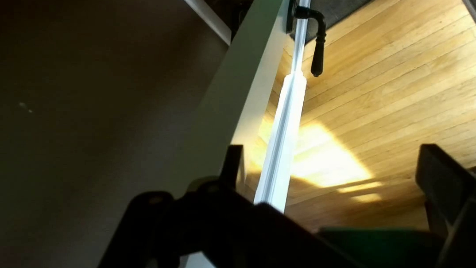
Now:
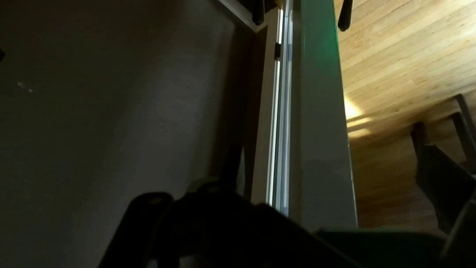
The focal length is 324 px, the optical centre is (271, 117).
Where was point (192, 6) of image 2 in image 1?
[206, 54]
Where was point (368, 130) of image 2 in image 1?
[378, 196]
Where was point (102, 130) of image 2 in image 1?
[90, 157]
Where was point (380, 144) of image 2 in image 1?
[392, 212]
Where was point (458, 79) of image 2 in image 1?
[474, 150]
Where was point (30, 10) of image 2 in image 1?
[49, 40]
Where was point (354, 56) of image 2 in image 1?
[364, 117]
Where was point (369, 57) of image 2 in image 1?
[379, 119]
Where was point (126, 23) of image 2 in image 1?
[138, 61]
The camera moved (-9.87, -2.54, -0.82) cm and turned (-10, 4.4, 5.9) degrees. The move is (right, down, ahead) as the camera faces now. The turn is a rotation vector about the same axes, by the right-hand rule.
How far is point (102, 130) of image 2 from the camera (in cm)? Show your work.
In image 1: (90, 157)
Lens distortion: small
Without the rotation = (90, 157) rotated by (10, -4.4, -5.9) degrees = (61, 121)
Disparity in x = 61 - 102 = -41 px
Pixels from centre = 61 - 271 = -210 px
Depth = (focal length * move right - pixels from centre * move ahead) / disparity = (324 * (-9.87) - (-210) * (-0.82)) / (-41) = (-3197.88 - 172.2) / (-41) = -3370.08 / (-41) = 82.2 cm
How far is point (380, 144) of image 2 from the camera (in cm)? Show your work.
In image 1: (392, 212)
Lens distortion: small
Without the rotation = (392, 212) rotated by (10, -4.4, -5.9) degrees = (367, 141)
Disparity in x = 367 - 380 = -13 px
Pixels from centre = 367 - 271 = 96 px
Depth = (focal length * move right - pixels from centre * move ahead) / disparity = (324 * (-9.87) - 96 * (-0.82)) / (-13) = (-3197.88 - (-78.72)) / (-13) = -3119.16 / (-13) = 239.9 cm
